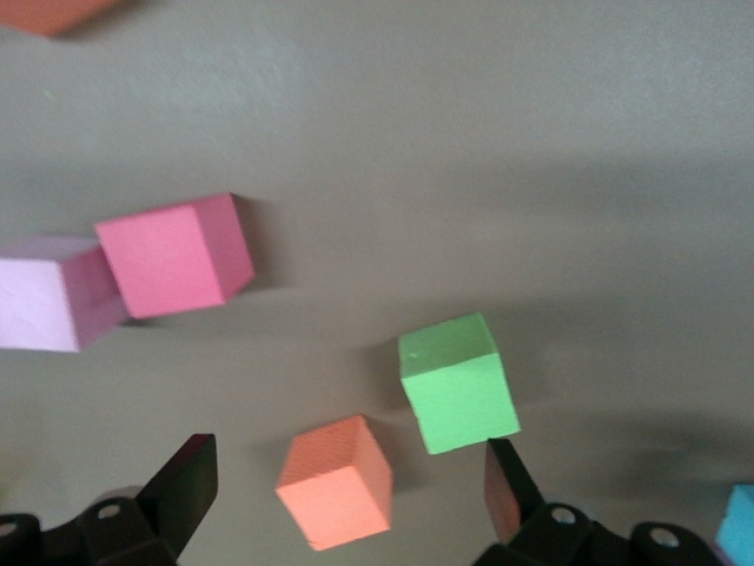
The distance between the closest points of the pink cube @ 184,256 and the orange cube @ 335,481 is 12.9 cm.
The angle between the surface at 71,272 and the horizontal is 88°.
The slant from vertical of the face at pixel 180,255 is 89°.
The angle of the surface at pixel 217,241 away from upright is 1°.
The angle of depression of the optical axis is 71°.
